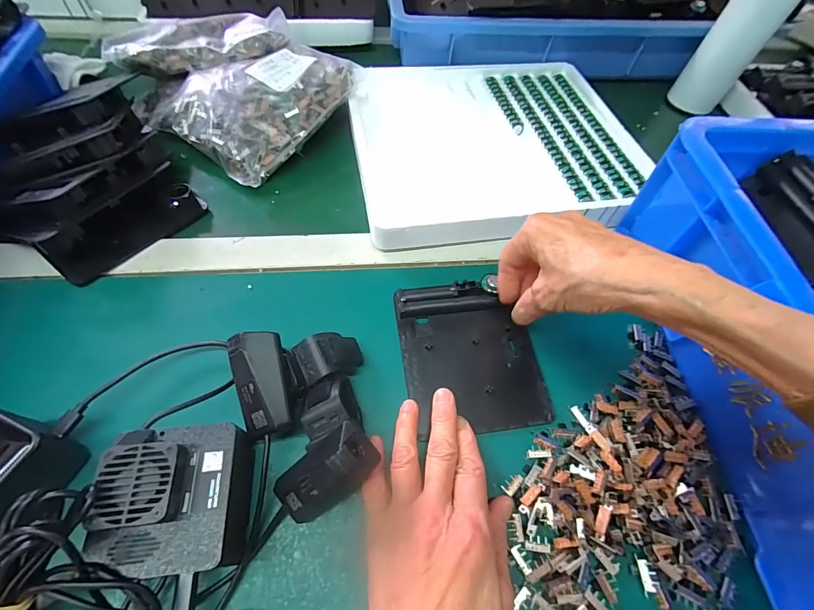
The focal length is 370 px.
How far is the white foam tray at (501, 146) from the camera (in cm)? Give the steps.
Edge pixels: (362, 194), (653, 162)
True span ≈ 33.6 cm
Apparent span = √((653 − 362)² + (194 − 162)²) = 293 px
Depth = focal length × true span / apparent span = 370 × 33.6 / 293 = 42.4 cm
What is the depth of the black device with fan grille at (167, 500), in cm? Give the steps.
Edge pixels: (87, 518), (248, 517)
True span ≈ 9.6 cm
Apparent span = √((248 − 87)² + (518 − 517)²) = 161 px
Depth = focal length × true span / apparent span = 370 × 9.6 / 161 = 22.1 cm
